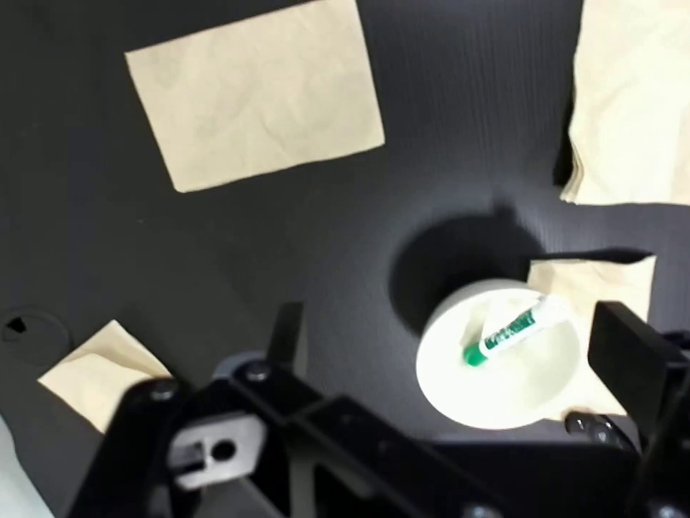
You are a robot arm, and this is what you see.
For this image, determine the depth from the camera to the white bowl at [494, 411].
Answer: about 18.1 inches
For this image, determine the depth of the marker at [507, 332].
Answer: about 15.6 inches
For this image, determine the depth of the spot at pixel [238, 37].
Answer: about 14.4 inches
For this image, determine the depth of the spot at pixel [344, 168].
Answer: about 15.9 inches
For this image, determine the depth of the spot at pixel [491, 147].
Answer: about 15.5 inches
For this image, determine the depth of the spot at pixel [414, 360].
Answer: about 19.0 inches
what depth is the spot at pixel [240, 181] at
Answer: about 16.2 inches
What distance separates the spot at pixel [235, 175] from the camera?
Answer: about 16.1 inches
